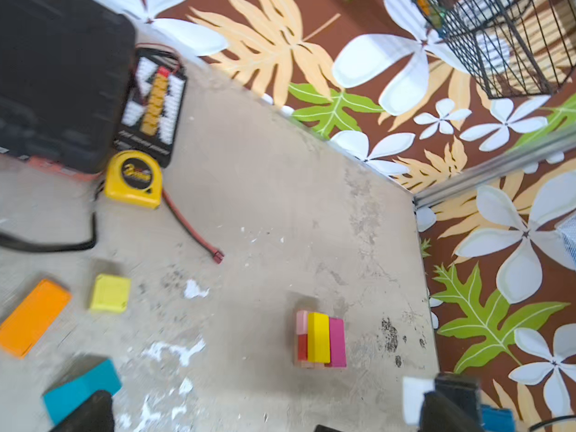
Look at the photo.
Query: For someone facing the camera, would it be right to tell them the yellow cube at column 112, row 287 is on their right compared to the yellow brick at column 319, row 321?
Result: Yes
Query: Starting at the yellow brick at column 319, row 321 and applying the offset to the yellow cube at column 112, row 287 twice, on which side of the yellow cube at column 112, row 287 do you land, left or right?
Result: Left
